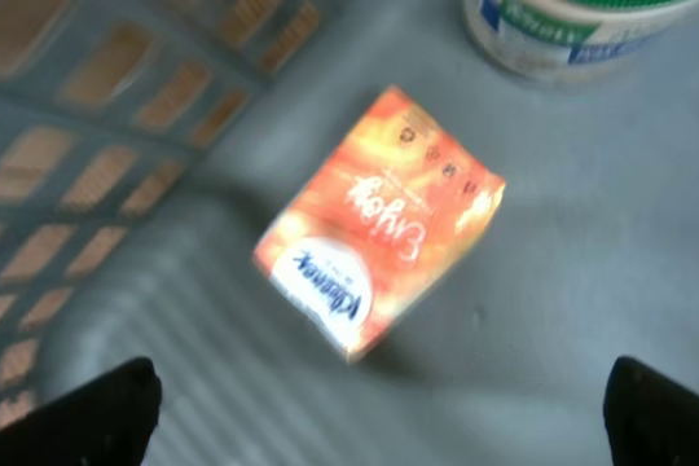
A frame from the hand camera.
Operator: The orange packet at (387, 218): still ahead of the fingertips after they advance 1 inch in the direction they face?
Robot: yep
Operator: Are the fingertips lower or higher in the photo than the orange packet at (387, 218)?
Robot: lower
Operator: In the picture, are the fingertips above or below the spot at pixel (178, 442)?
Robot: above
